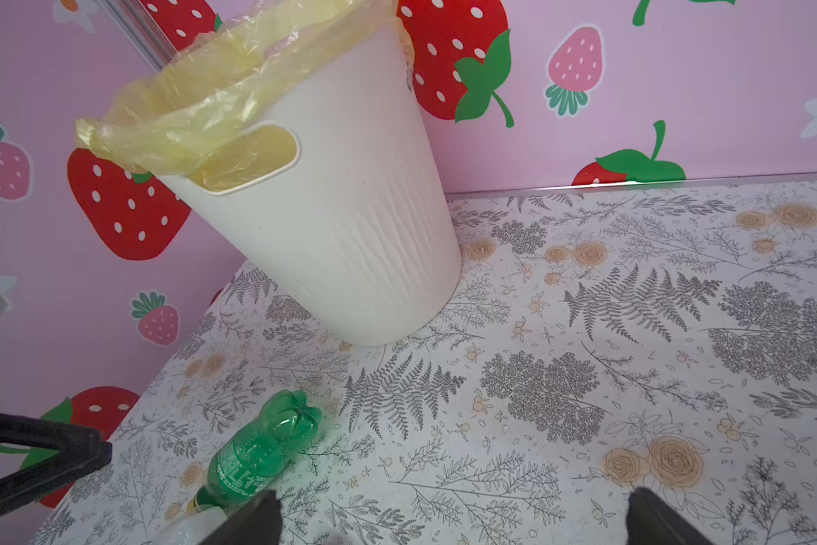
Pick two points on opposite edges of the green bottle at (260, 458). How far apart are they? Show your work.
Physical span ≈ 6.0 cm
Edges: (235, 433), (277, 475)
Span in pixels = √((277 − 235)² + (475 − 433)²) = 59 px
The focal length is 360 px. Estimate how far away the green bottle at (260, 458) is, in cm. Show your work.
Distance from the camera = focal length × physical span / span in pixels = 360 × 6.0 / 59 = 36.6 cm
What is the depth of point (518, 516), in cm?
30.7
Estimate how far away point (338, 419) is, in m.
0.421
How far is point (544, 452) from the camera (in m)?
0.330
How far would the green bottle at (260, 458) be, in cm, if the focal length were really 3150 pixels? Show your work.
Distance from the camera = focal length × physical span / span in pixels = 3150 × 6.0 / 59 = 320.3 cm
